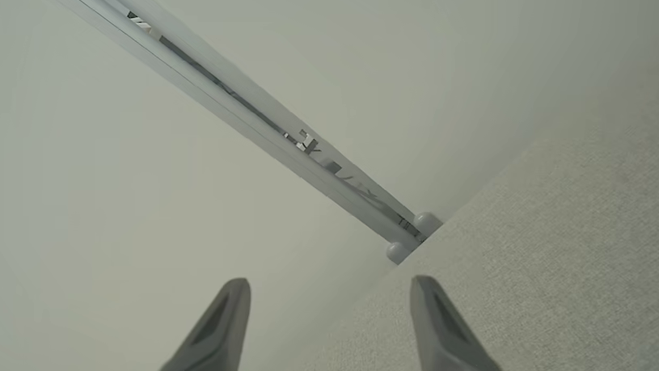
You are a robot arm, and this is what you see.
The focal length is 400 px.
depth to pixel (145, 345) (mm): 807
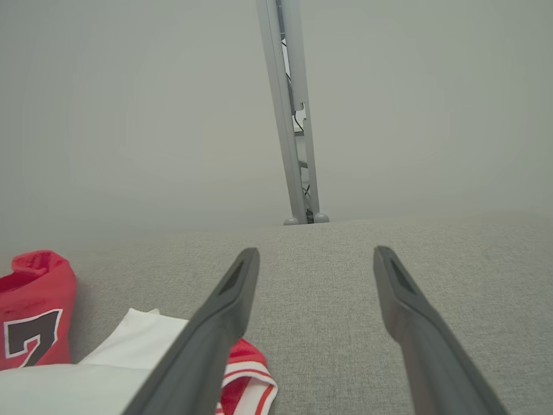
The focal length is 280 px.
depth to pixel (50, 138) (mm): 709
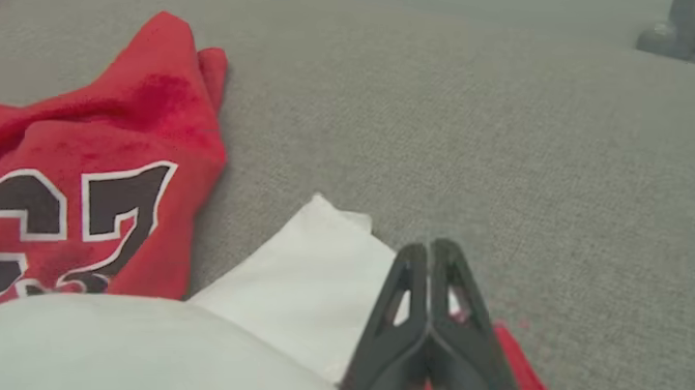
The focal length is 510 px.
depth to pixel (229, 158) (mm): 259
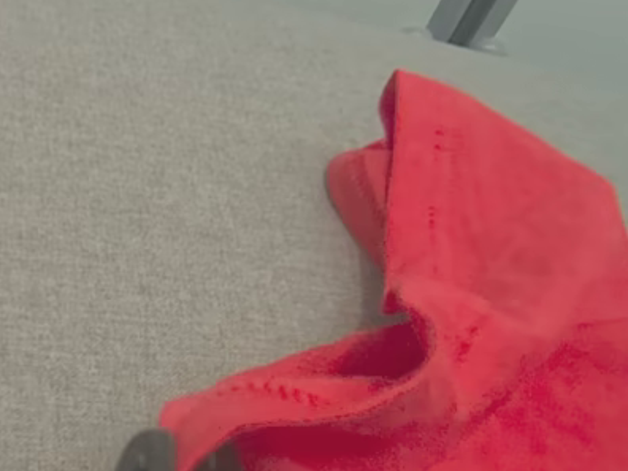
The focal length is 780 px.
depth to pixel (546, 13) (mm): 749
